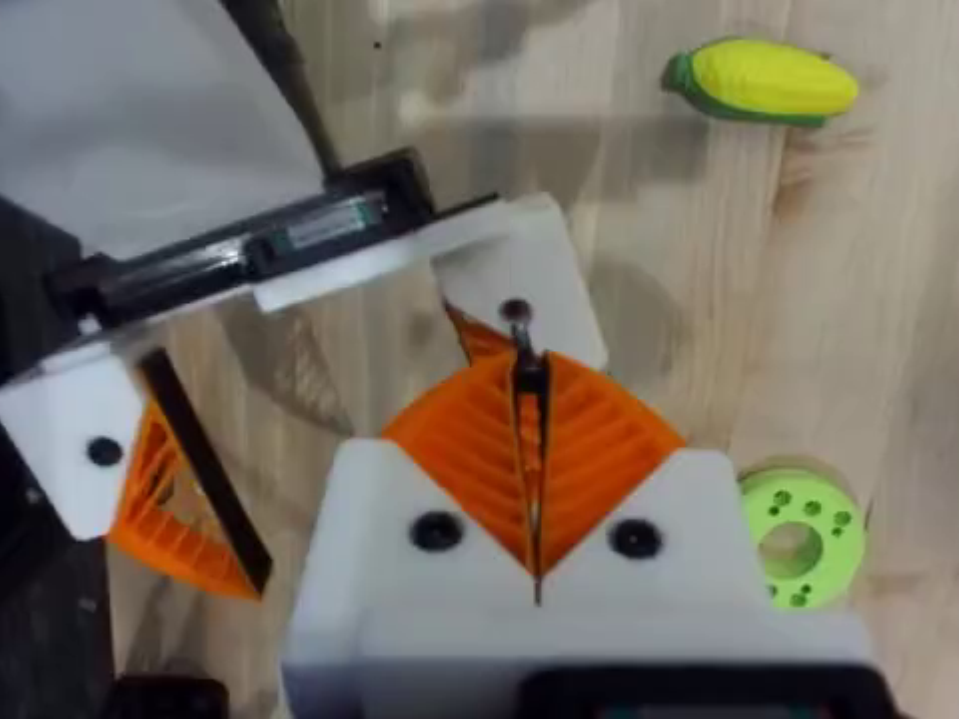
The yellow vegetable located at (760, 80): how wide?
The yellow vegetable located at (760, 80): about 0.035 metres.
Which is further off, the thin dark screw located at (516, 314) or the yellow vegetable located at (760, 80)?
The yellow vegetable, I'd say.
